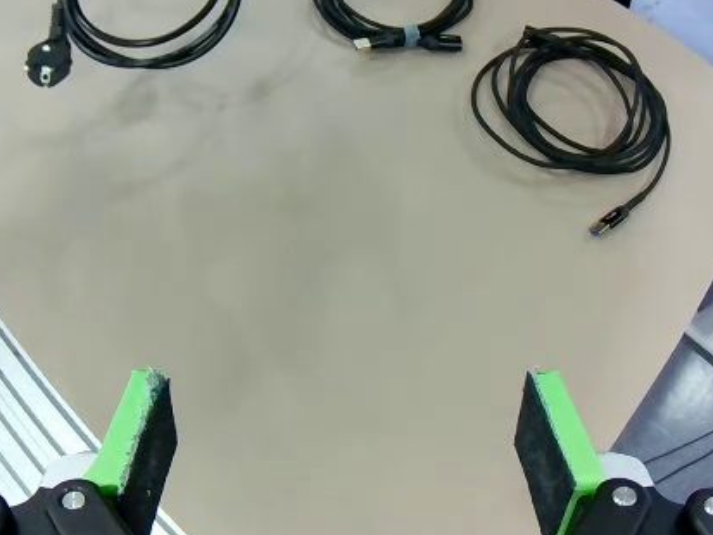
- viewer distance to point [123, 151] (meters): 0.509
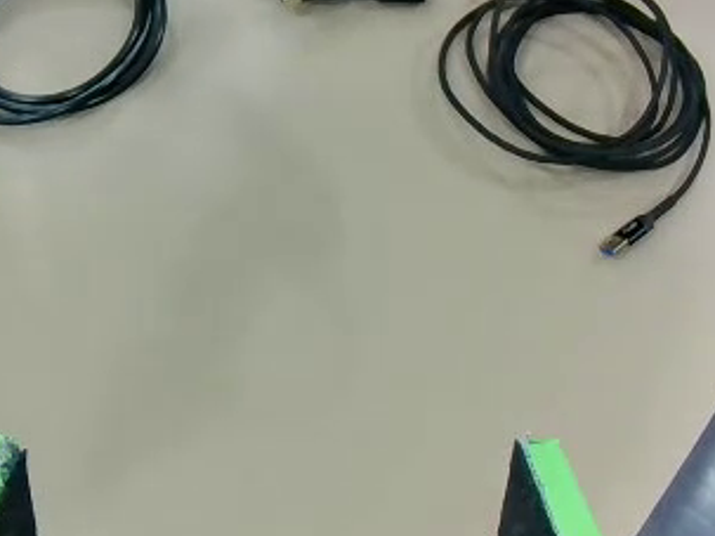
- viewer distance to point [562, 232] (meters): 0.484
